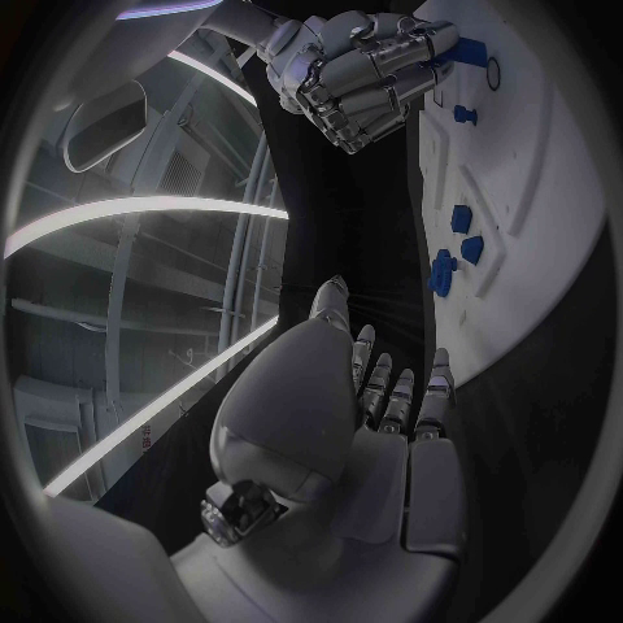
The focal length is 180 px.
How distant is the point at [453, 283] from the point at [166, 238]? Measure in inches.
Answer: 107.7 inches
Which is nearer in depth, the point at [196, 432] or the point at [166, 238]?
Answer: the point at [196, 432]
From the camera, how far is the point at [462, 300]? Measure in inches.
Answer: 6.0 inches
